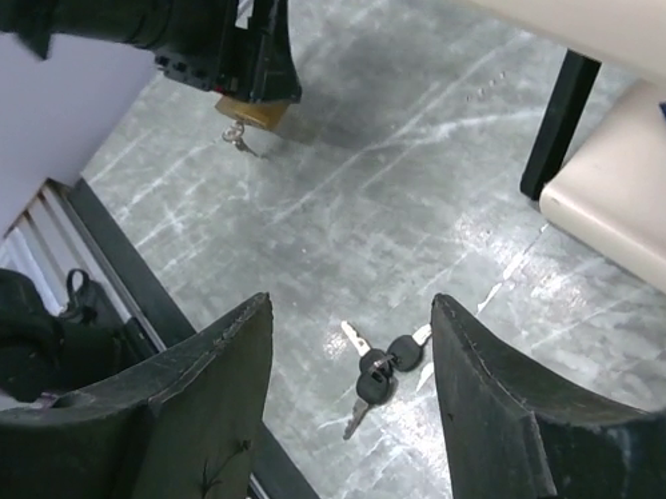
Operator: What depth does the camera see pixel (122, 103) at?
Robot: 67.9 centimeters
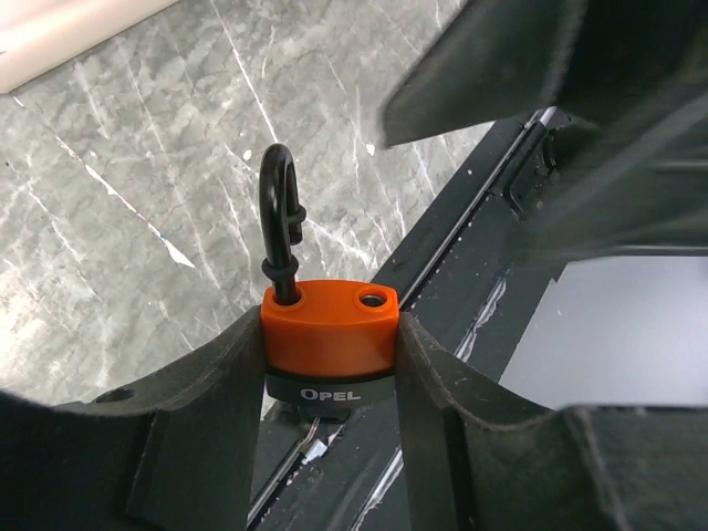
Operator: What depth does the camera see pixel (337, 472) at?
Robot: 31.1 centimeters
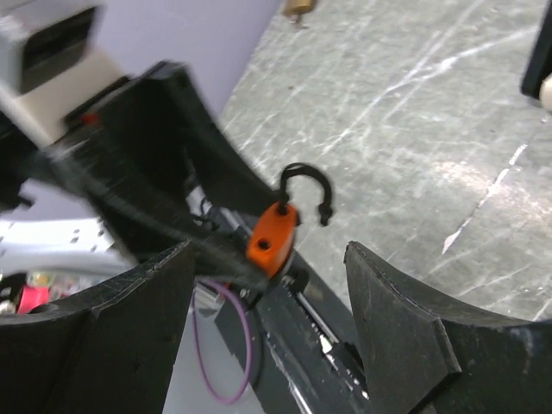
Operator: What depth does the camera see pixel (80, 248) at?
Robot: 39.5 centimeters
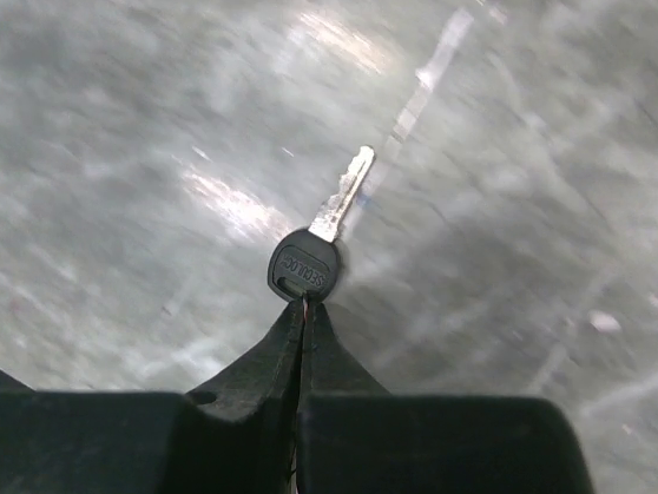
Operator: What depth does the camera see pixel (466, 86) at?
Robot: 13.6 centimeters
